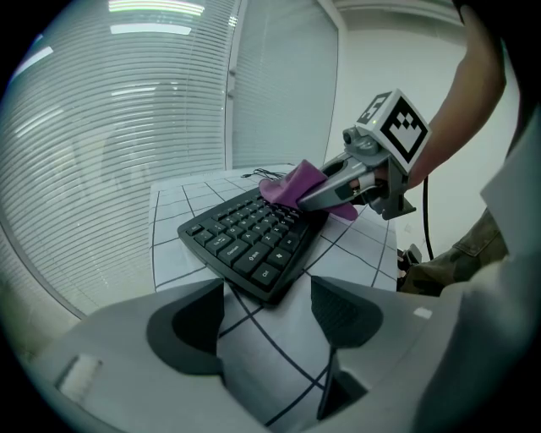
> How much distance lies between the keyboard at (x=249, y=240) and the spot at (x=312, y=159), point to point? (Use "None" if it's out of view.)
about 1.161 metres
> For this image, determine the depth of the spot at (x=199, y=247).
about 0.117 metres
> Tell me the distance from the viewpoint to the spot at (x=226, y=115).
about 0.435 metres
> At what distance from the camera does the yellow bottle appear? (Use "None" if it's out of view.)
None
